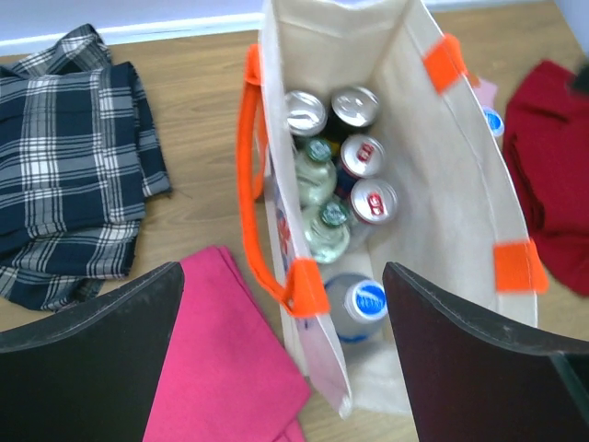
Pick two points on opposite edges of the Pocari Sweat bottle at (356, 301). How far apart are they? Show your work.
Physical size: about 5.9 cm
Endpoints: (351, 272), (364, 339)
Apparent size = sqrt((364 - 351)^2 + (339 - 272)^2) = 68 px
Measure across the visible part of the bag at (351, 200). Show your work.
Physical size: about 24.6 cm
Endpoints: (244, 242), (496, 145)
Apparent size = sqrt((496 - 244)^2 + (242 - 145)^2) = 270 px
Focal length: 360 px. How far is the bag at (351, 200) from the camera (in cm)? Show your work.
Distance from the camera = focal length * physical size / apparent size = 360 * 24.6 / 270 = 32.8 cm
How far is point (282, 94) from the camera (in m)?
0.318
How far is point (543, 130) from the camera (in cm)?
59.4
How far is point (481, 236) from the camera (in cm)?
30.0
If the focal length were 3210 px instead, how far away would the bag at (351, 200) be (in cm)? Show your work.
Distance from the camera = focal length * physical size / apparent size = 3210 * 24.6 / 270 = 292.5 cm
